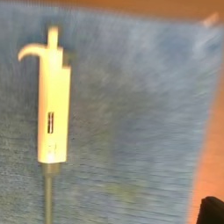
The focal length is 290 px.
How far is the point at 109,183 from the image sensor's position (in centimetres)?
31.5

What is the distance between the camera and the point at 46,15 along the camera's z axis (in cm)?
28.6

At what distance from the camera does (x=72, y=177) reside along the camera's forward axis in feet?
1.02

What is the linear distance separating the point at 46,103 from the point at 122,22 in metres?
0.11

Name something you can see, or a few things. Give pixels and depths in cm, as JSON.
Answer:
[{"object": "pipette", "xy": [53, 113], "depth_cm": 27.8}, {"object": "cloth", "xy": [150, 127], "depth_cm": 30.9}]

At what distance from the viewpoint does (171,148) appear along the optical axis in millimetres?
314

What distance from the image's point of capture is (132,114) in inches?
12.05

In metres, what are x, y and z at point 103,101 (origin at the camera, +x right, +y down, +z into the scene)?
(-0.010, -0.011, 0.302)

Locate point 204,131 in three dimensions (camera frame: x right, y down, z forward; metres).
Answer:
(0.095, 0.020, 0.314)

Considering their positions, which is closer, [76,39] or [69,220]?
[76,39]

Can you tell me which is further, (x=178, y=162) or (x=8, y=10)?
(x=178, y=162)

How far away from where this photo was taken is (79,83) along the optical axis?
298 millimetres

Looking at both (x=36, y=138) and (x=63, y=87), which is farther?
(x=36, y=138)

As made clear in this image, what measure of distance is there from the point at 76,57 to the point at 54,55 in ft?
0.09

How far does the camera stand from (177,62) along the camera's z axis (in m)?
0.30

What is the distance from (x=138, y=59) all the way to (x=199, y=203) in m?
0.17

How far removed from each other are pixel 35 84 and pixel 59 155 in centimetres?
7.9

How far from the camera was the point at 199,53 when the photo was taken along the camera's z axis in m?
0.30
